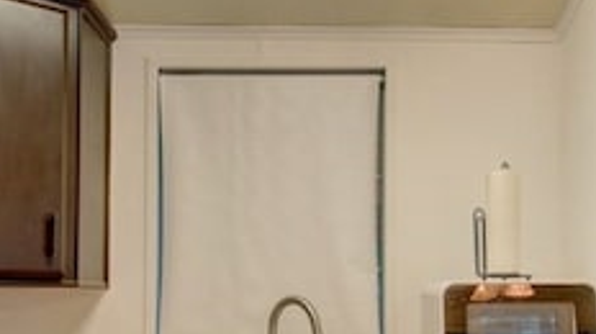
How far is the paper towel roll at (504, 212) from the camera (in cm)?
171.9
